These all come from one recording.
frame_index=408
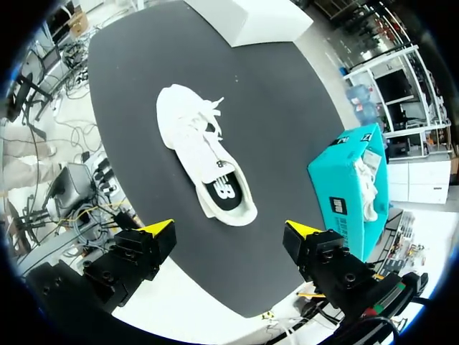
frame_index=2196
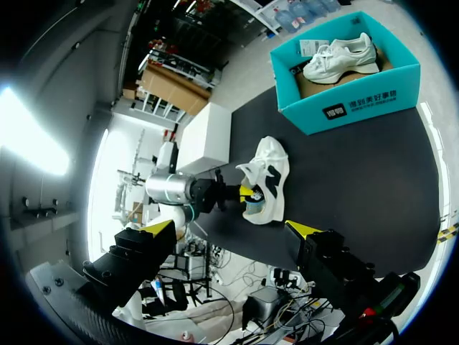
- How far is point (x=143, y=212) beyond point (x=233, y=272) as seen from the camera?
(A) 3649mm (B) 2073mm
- B
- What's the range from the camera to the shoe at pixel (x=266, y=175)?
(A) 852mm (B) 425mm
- B
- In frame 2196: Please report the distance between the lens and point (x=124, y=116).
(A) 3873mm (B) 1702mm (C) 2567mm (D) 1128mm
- A
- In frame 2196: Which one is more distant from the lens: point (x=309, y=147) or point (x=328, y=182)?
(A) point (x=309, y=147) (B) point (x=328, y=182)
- A
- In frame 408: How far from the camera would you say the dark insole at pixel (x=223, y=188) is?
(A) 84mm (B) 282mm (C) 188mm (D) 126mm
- B
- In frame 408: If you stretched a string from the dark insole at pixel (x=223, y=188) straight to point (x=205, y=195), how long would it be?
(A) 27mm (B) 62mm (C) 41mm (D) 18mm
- B
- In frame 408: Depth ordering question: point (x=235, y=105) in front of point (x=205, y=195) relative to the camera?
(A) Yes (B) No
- B
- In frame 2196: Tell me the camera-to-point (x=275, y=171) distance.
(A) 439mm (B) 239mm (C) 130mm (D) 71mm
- A
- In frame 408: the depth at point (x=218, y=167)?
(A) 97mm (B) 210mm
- B
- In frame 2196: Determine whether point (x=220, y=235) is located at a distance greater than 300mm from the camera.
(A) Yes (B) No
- A
